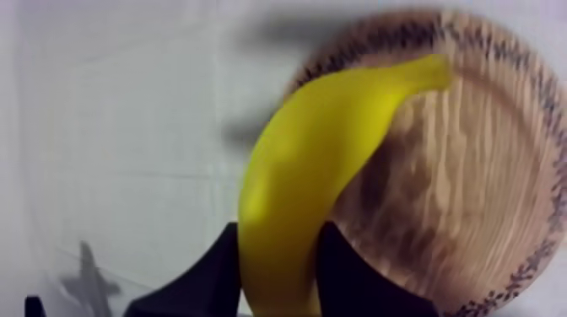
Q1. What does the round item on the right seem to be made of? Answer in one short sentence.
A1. It seems to be made of wood.

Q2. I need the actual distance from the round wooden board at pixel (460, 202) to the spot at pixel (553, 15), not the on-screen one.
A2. ~8.0 inches

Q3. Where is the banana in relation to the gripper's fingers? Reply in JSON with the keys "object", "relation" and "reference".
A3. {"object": "banana", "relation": "between", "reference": "gripper fingers"}

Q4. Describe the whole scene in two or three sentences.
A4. A yellow banana is close to the camera, between two black gripper fingers. Behind it, a round brown item with a dark patterned rim lies on a pale surface with faint lines. The picture is quite blurry, and a grey shape can be seen near the bottom left.

